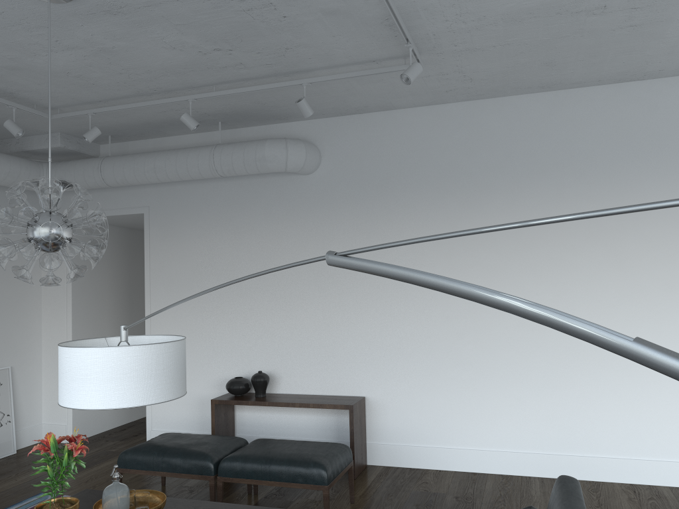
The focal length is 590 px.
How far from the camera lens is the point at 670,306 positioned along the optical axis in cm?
463

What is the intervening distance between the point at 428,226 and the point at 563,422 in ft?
6.50

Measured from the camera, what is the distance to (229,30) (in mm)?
3615

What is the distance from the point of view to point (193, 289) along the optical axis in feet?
19.6

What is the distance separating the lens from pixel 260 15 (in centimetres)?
343

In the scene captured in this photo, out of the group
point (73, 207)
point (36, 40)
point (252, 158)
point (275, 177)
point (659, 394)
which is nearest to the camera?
point (73, 207)

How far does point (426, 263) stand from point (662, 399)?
7.05 feet

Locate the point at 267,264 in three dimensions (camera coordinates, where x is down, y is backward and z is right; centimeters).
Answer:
(9, -572, -70)

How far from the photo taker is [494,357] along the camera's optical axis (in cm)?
503

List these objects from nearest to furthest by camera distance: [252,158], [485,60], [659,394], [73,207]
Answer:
[73,207] < [485,60] < [659,394] < [252,158]

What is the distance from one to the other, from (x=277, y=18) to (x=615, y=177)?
9.92 ft

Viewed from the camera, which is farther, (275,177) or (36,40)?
(275,177)

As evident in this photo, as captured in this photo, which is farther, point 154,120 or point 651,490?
point 154,120

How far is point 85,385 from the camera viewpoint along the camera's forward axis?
190cm

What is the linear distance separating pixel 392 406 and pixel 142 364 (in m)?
3.67

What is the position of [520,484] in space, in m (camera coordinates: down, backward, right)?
(1.84, -4.71, 1.45)

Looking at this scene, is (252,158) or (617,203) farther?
(252,158)

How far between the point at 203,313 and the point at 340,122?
7.64 ft

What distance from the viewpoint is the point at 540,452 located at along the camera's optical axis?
4.89 m

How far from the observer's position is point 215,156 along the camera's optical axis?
5.44 m

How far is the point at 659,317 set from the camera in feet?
15.3

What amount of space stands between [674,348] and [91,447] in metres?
5.62

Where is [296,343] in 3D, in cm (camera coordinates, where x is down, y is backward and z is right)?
(85, -560, -41)
